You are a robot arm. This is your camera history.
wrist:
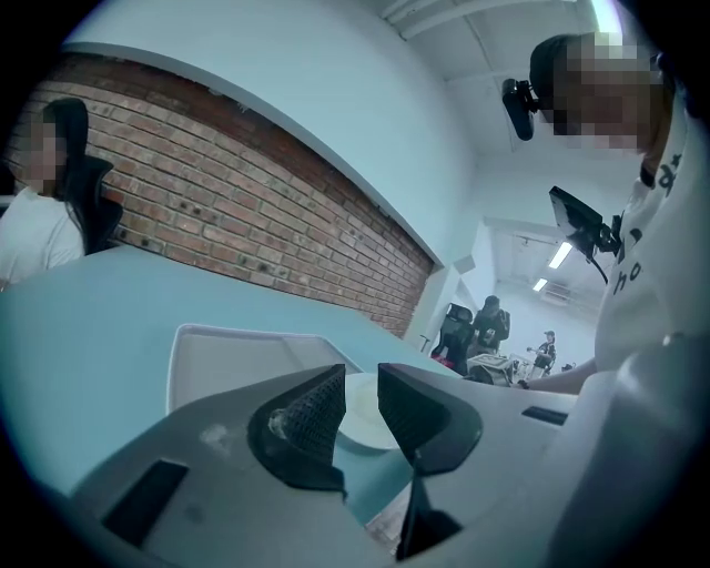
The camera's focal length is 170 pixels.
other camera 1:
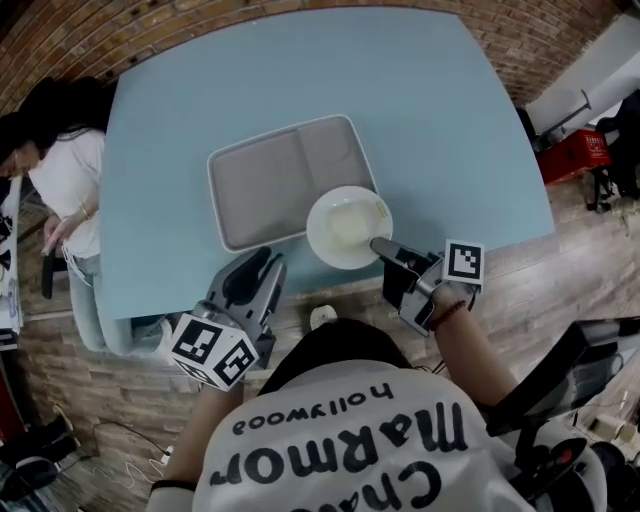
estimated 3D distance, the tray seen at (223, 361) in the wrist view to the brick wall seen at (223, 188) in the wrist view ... 66 centimeters.
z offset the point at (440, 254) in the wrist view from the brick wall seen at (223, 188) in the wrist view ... 99 centimeters.
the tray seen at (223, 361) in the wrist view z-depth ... 20 centimeters.
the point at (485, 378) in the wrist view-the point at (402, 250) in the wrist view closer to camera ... The point at (485, 378) in the wrist view.
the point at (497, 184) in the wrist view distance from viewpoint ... 147 centimeters.
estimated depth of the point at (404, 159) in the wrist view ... 88 centimeters.
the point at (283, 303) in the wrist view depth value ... 63 centimeters.
